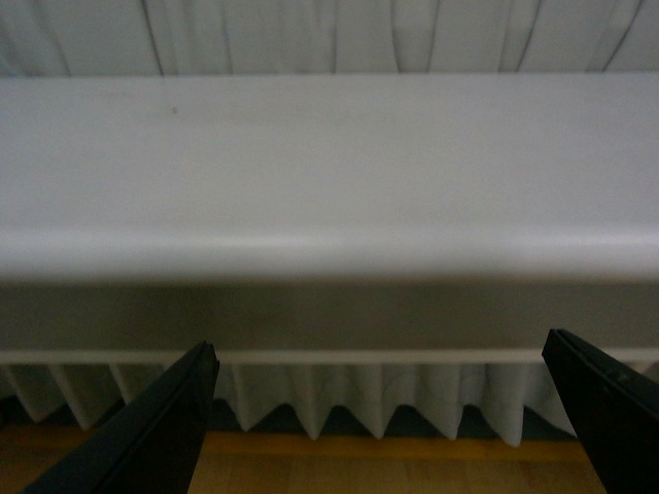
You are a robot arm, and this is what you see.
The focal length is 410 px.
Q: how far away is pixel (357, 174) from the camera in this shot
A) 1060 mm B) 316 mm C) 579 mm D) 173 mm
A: B
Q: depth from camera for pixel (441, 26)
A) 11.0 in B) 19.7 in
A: B
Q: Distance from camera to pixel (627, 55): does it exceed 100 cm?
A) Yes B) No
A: B
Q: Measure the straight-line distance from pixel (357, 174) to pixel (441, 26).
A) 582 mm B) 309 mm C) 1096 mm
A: B
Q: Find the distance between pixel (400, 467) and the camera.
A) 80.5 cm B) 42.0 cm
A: A
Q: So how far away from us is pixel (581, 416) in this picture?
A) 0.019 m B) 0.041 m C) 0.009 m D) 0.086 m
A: D
